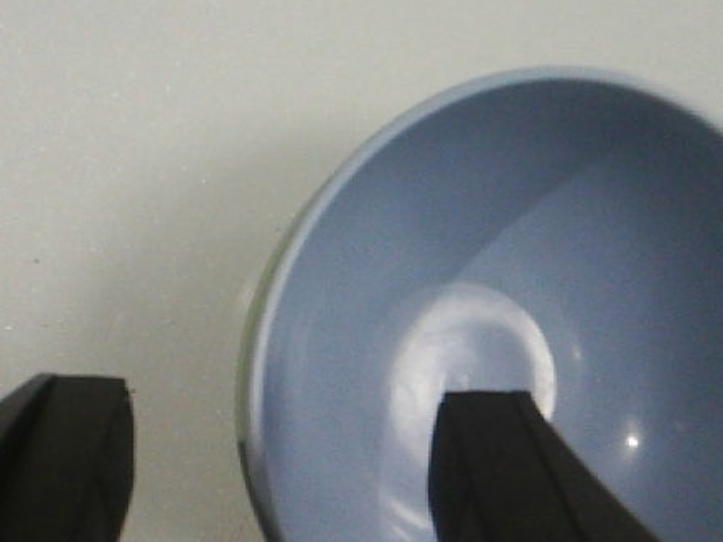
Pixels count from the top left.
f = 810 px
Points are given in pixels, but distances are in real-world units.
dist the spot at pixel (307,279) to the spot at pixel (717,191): 9 cm
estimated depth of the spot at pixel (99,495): 9 cm
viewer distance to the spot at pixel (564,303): 22 cm
